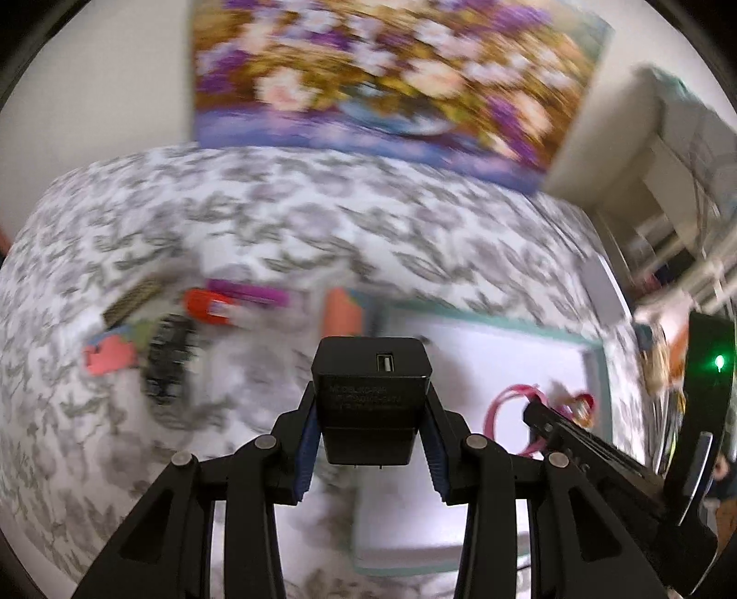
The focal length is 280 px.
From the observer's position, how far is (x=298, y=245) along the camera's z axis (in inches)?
11.34

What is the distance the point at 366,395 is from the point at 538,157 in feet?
1.570

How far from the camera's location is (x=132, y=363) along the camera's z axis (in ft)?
0.663

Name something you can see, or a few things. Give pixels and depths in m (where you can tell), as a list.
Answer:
- black USB charger block [371, 396]: 0.098 m
- pink strap [502, 405]

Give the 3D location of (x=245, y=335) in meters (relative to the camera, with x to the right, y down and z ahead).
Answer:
(-0.110, 0.017, 0.238)

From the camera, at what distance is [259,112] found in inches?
12.29

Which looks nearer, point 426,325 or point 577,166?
point 426,325

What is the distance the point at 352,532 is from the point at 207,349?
202mm

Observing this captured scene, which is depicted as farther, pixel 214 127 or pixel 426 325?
pixel 214 127

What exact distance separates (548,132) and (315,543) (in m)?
0.594

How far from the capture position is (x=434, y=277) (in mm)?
298

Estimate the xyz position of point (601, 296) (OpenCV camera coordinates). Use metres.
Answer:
(0.357, -0.031, 0.321)

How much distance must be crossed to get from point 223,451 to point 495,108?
0.524m

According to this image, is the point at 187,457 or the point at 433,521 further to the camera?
the point at 433,521

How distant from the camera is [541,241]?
36.8cm

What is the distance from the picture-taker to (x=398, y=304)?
0.873ft

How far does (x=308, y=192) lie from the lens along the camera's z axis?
0.324 meters

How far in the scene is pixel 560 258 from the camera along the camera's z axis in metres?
0.362
